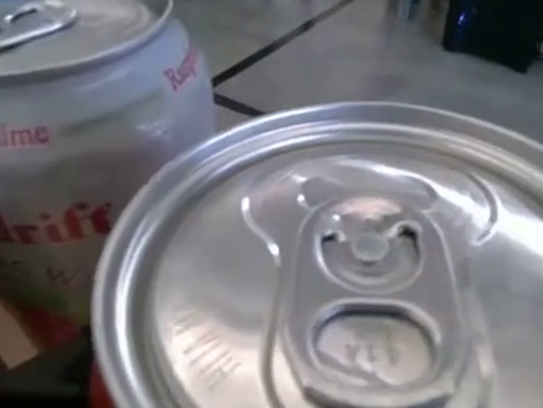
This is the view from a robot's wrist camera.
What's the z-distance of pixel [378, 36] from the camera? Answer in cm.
257.8 centimeters
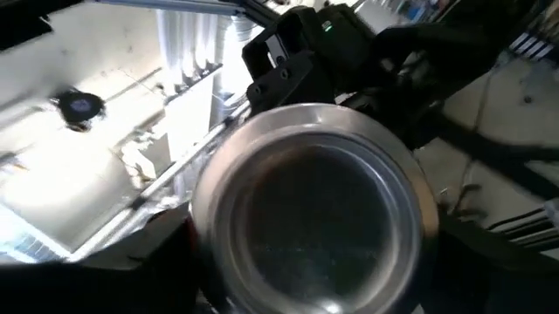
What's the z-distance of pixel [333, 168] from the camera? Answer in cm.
7.8 centimeters
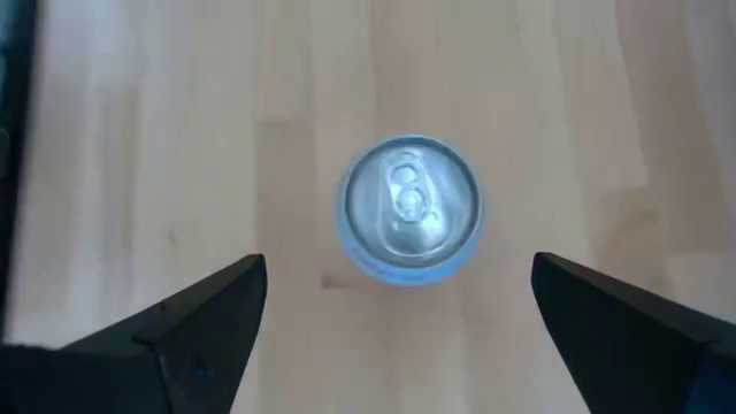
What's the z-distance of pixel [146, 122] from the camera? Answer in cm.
28.6 centimeters
